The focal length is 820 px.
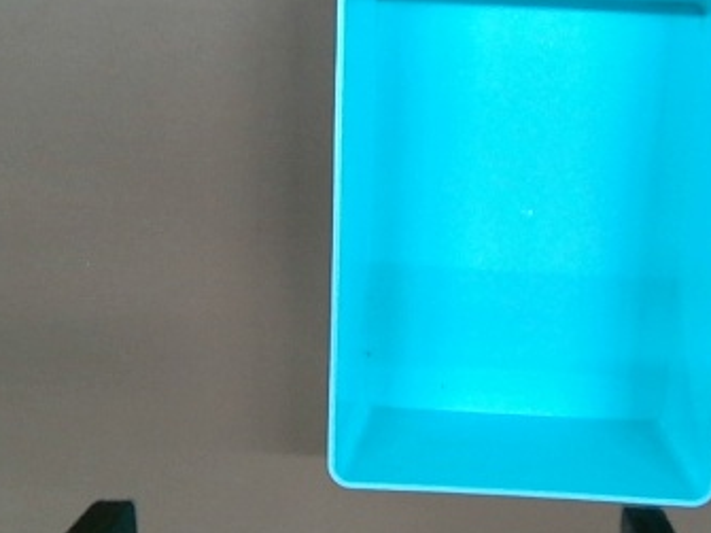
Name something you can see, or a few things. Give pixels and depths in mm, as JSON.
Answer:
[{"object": "turquoise bin", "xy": [546, 230], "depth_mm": 553}]

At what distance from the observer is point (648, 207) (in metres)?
0.540

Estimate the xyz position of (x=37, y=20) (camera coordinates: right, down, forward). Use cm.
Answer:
(-21.3, -16.6, 56.6)

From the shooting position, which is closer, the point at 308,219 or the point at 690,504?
the point at 690,504

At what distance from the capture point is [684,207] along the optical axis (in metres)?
0.523

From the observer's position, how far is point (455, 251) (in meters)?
0.565

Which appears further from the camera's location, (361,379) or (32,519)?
(32,519)

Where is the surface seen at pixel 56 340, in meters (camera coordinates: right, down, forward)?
(-0.213, 0.052, 0.616)

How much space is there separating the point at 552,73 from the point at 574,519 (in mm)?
319

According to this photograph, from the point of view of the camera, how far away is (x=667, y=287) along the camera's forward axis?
21.50 inches

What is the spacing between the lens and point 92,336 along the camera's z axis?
0.612m

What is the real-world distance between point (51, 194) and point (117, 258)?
0.063 meters

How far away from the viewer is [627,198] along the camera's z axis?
1.774 feet

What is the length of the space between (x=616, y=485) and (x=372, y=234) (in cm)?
22.7

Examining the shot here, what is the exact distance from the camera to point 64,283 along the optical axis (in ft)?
1.988

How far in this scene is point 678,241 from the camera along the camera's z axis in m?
0.533

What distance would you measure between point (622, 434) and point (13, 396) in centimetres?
43.9

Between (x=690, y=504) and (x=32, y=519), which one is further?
(x=32, y=519)
